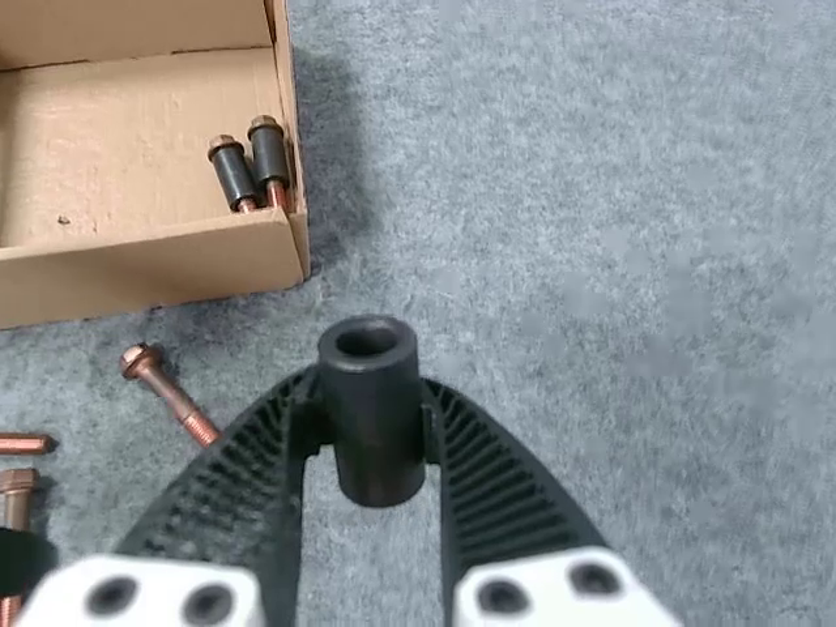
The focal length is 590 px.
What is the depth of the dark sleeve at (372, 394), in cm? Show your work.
Real size ≈ 4.3 cm
Endpoints: (363, 315), (385, 507)
Size in the image = √((385 - 363)² + (507 - 315)²) = 193 px
Distance from the camera = focal length × real size / size in the image = 590 × 4.3 / 193 = 13.1 cm
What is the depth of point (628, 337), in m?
0.299
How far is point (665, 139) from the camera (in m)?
0.349
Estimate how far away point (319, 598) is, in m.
0.250
